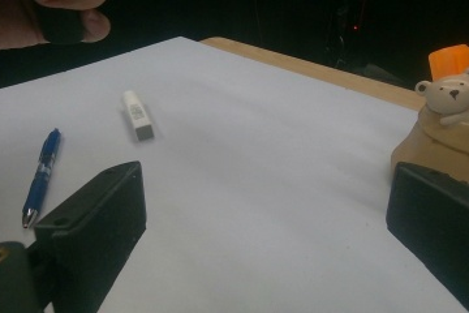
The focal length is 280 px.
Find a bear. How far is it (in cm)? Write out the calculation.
Position in the image: (450, 94)
Edge pixels: (448, 75), (450, 124)
Size in the image = √((450 − 448)² + (124 − 75)²) = 49 px
Actual size ≈ 3.1 cm
Distance from the camera = focal length × actual size / size in the image = 280 × 3.1 / 49 = 17.7 cm
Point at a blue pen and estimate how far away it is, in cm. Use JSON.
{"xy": [39, 184], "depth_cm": 25.6}
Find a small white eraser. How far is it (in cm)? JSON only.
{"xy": [140, 119], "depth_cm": 31.7}
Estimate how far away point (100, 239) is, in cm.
6.9
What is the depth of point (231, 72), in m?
0.461
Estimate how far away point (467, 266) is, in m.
0.067
